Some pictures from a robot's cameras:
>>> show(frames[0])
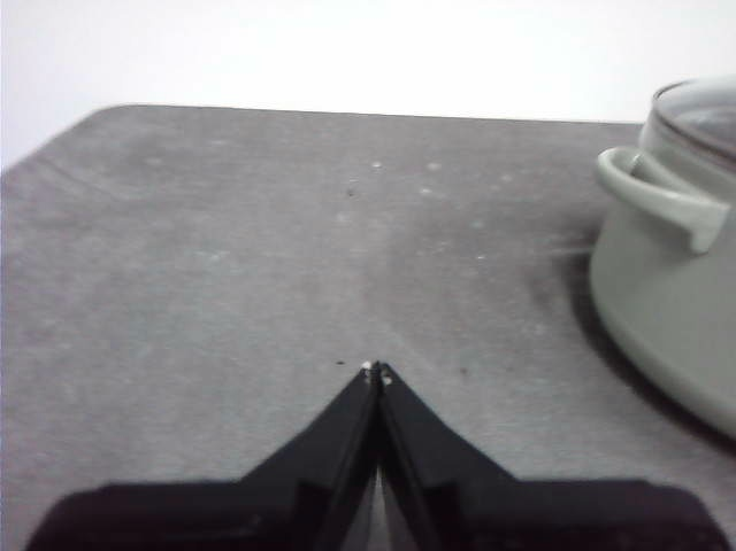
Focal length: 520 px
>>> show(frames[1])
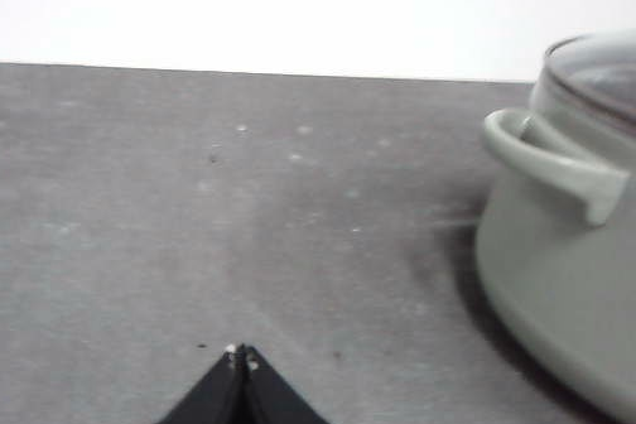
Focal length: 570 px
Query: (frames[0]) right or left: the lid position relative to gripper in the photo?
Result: right
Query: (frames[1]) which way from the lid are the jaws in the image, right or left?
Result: left
